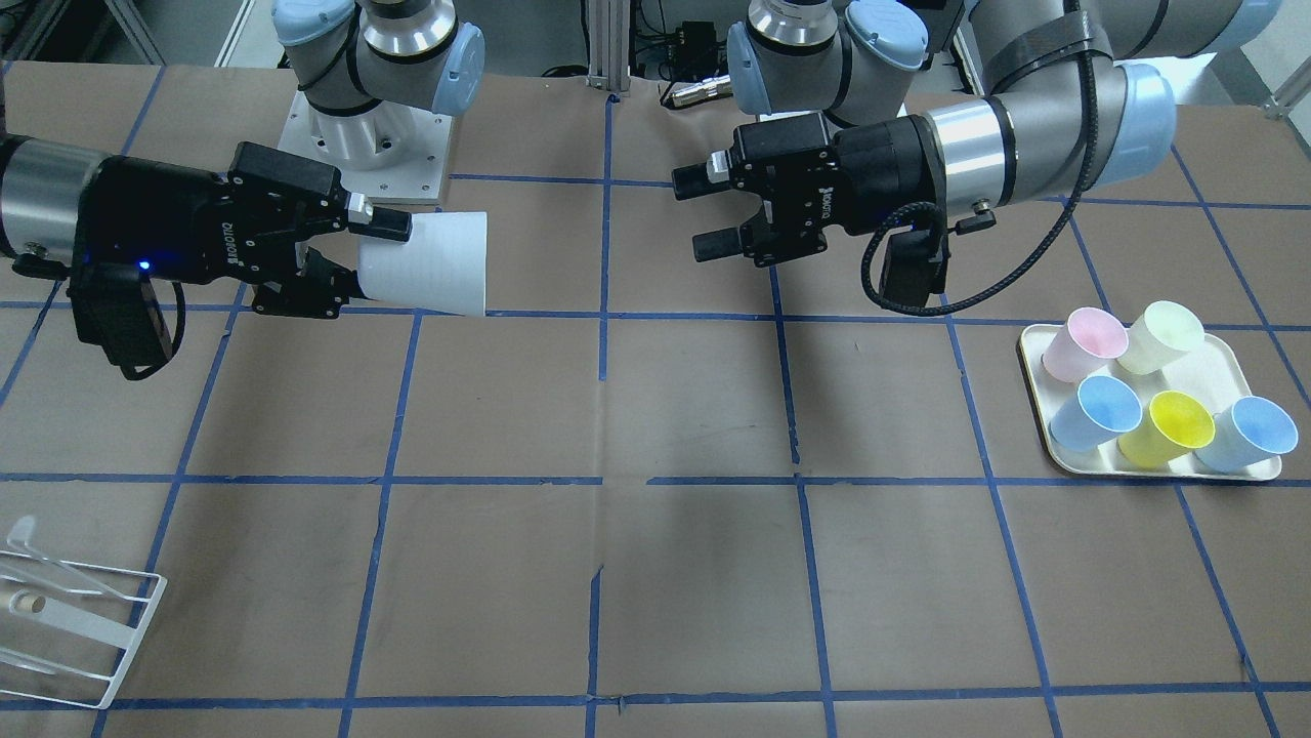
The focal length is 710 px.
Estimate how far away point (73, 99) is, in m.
1.13
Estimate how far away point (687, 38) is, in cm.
224.5
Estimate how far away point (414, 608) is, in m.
0.77
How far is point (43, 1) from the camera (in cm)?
231.1
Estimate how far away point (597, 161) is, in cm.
110.2
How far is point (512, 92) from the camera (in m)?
1.18
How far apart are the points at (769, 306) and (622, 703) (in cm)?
53.6
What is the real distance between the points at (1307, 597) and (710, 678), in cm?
70.0
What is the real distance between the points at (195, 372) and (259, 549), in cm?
26.4
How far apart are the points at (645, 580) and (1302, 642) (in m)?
0.73
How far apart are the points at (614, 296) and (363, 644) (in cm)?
51.9
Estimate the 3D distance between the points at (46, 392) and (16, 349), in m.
0.09
